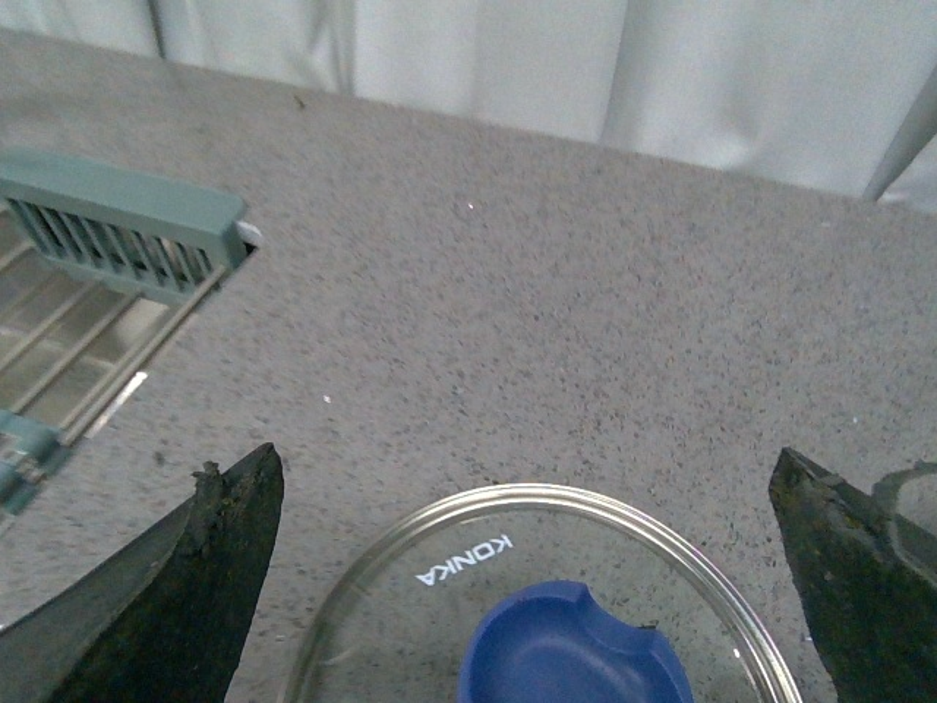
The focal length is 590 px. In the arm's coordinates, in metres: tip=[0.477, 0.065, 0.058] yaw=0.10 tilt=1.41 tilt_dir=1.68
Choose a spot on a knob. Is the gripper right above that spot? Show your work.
Knob: pixel (571, 651)
Where the gripper would land: (502, 649)
Gap right in the picture ≈ 0.018 m
Gap up in the picture ≈ 0.000 m
Picture right, in the arm's axes = (cos(yaw), sin(yaw)) = (cos(0.10), sin(0.10)) = (0.995, 0.100)
Picture up, in the arm's axes = (-sin(yaw), cos(yaw)) = (-0.100, 0.995)
Move = gap right × picture right + gap up × picture up = 0.018 × (0.995, 0.100) + 0.000 × (-0.100, 0.995) = (0.018, 0.002) m
New position = tip + move = (0.477, 0.065) + (0.018, 0.002) = (0.495, 0.067) m
Distance to move = √(0.018² + 0.002²) = 0.018 m
Lined up (within 0.02 m)? 0.018 < 0.02, so yes
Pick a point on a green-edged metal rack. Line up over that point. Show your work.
Green-edged metal rack: pixel (103, 293)
Where the gripper would land: (502, 649)
Gap right in the picture ≈ -0.257 m
Gap up in the picture ≈ 0.265 m
Picture right, in the arm's axes = (cos(yaw), sin(yaw)) = (cos(0.10), sin(0.10)) = (0.995, 0.100)
Picture up, in the arm's axes = (-sin(yaw), cos(yaw)) = (-0.100, 0.995)
Move = gap right × picture right + gap up × picture up = -0.257 × (0.995, 0.100) + 0.265 × (-0.100, 0.995) = (-0.282, 0.238) m
New position = tip + move = (0.477, 0.065) + (-0.282, 0.238) = (0.195, 0.303) m
Distance to move = √((-0.282)² + 0.238²) = 0.369 m
Already lined up (within 0.02 m)? 0.369 ≥ 0.02, so no
